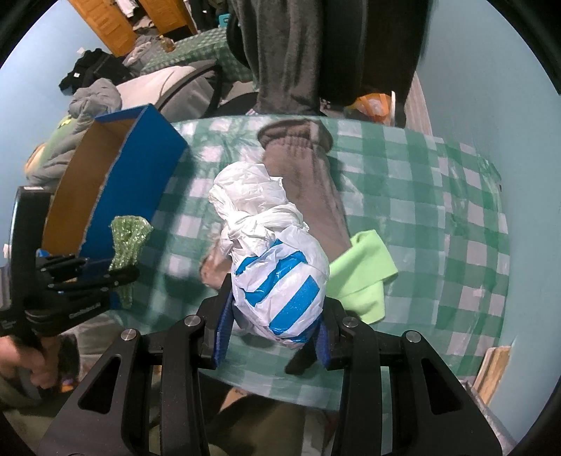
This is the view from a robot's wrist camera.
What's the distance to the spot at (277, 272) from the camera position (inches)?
Around 3.4 inches
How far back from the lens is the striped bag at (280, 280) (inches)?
Around 3.3 inches
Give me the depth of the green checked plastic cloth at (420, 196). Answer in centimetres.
Around 22.6 centimetres
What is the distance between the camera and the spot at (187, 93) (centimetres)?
Around 96.1 centimetres
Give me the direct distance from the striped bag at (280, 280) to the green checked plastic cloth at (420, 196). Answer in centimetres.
Around 24.2 centimetres
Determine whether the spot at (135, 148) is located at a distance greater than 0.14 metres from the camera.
Yep
